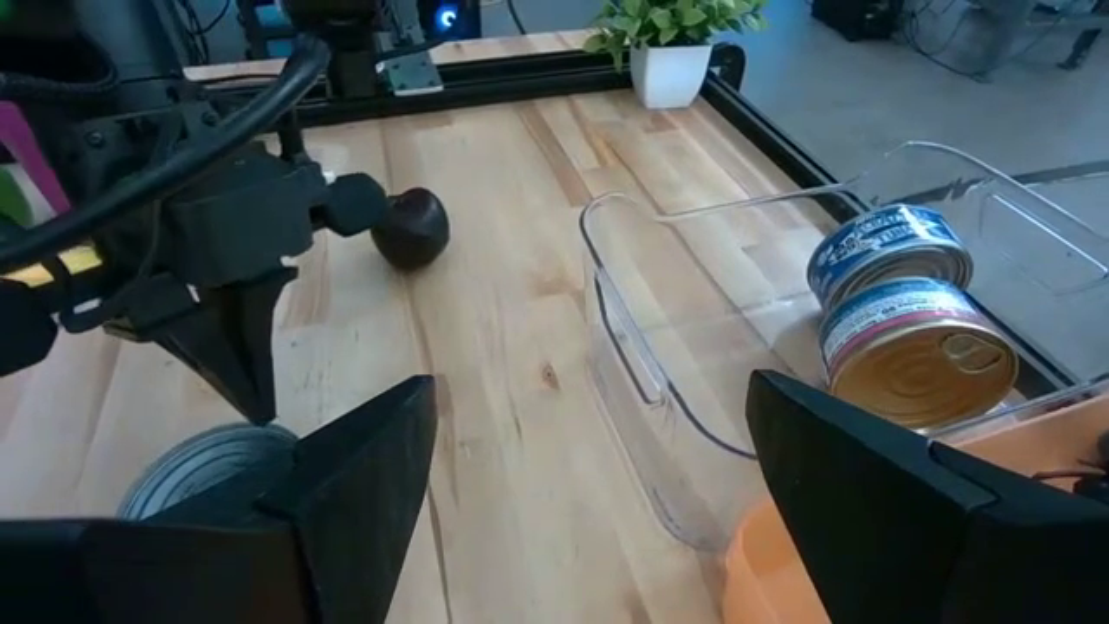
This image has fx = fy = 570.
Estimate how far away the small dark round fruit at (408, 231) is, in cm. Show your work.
Actual size ~ 5.4 cm
Endpoints: (384, 256), (439, 201)
Size in pixels = sqrt((439 - 384)**2 + (256 - 201)**2) = 78 px
Depth = focal length * actual size / size in pixels = 570 * 5.4 / 78 = 39.5 cm
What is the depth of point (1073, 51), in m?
2.788
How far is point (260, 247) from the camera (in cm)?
21.5
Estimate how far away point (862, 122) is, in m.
2.413
